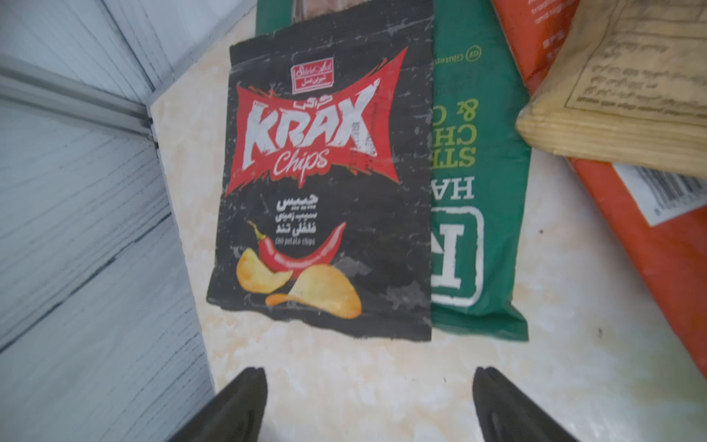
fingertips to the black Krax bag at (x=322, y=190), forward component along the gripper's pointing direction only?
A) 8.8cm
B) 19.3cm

A)

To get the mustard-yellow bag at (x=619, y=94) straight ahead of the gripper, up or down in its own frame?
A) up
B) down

A)

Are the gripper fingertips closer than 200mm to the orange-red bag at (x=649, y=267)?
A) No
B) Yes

B)

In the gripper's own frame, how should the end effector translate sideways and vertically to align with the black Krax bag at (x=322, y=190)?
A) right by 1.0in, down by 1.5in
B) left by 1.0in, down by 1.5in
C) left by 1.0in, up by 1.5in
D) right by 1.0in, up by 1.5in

C)

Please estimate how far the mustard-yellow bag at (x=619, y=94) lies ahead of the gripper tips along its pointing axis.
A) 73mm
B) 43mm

B)

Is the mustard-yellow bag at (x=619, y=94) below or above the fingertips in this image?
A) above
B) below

A)

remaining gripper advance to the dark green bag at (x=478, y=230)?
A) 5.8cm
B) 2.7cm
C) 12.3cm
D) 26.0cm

A)

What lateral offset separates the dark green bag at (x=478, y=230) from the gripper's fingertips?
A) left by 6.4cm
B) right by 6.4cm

B)

